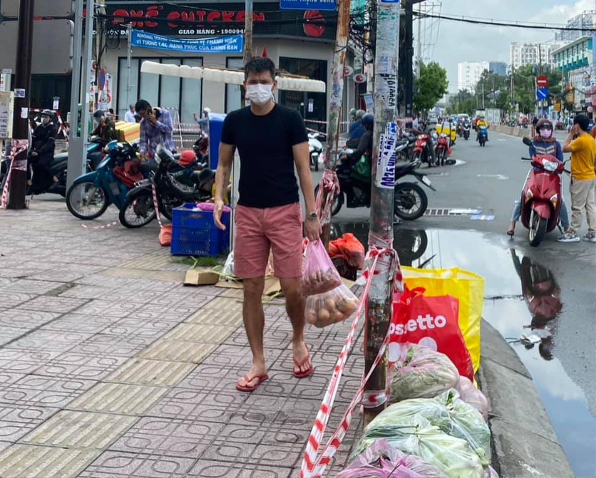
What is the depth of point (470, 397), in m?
4.160
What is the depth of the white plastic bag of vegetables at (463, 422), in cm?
347.3
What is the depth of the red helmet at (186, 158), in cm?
1103.9
